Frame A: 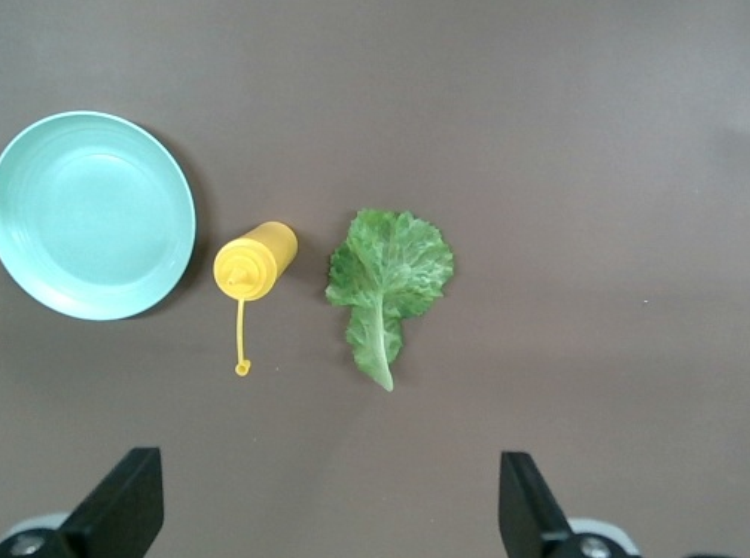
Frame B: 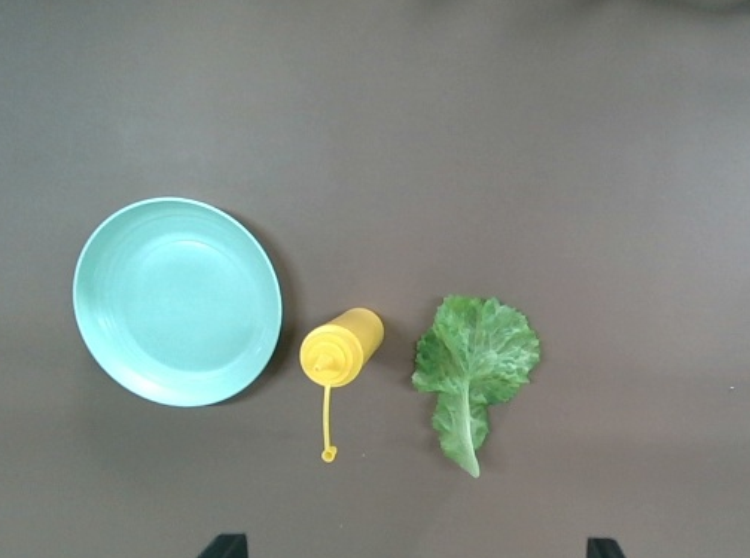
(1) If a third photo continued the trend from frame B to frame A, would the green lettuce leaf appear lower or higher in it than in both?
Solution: Higher.
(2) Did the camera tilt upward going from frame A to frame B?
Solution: Yes.
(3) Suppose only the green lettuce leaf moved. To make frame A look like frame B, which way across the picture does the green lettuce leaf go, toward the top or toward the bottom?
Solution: Toward the bottom.
